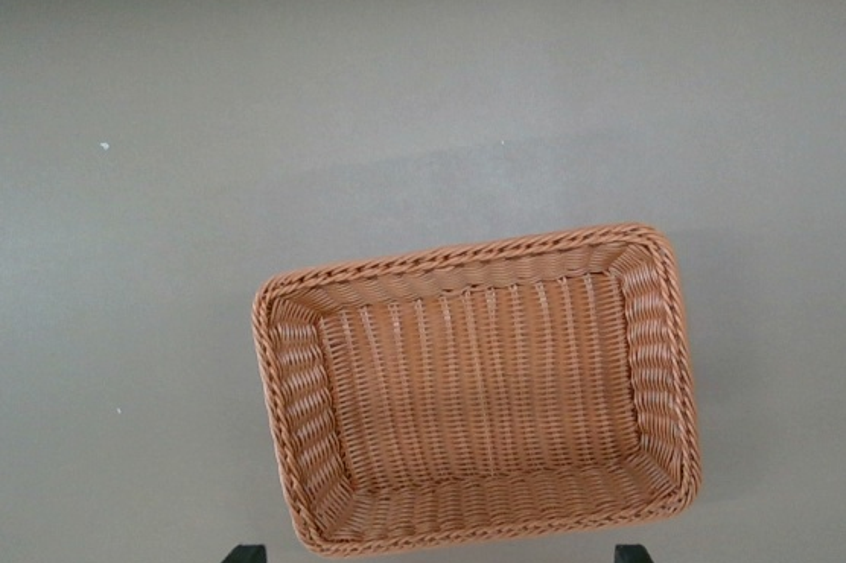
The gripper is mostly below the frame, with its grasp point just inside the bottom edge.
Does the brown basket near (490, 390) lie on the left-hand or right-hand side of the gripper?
My answer: right.
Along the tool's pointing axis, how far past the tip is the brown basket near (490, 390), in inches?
Roughly 14.5 inches.
